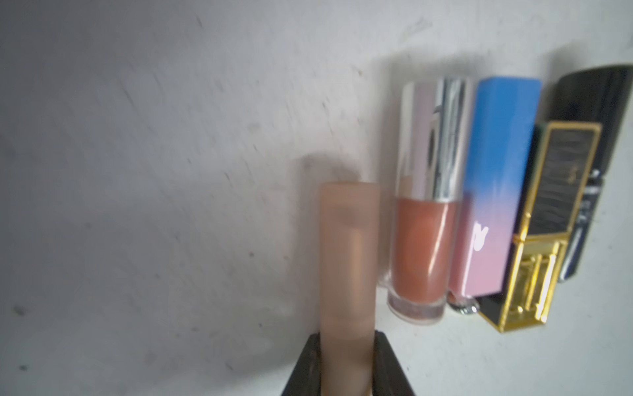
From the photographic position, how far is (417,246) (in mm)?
78

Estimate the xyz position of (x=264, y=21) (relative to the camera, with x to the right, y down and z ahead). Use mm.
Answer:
(-21, -52, 65)

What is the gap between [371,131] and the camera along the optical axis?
7.9cm

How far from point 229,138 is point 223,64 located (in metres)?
0.020

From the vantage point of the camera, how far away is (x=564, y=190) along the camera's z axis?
79mm

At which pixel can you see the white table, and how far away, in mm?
(137, 171), 69 mm

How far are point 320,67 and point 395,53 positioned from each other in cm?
2.6

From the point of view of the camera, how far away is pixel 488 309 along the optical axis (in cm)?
9.7

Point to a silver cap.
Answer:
(434, 142)

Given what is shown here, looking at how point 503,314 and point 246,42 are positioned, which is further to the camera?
point 503,314

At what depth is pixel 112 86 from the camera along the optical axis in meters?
0.063

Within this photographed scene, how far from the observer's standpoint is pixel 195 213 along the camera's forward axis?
0.248 ft

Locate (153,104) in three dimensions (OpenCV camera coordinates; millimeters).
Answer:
(-54, -30, 65)

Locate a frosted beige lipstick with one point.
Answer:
(348, 254)

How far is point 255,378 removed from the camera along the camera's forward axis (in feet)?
0.324

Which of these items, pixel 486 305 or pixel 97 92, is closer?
pixel 97 92

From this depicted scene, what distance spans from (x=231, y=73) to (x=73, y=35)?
1.51 inches

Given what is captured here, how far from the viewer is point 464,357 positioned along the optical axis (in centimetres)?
12.4
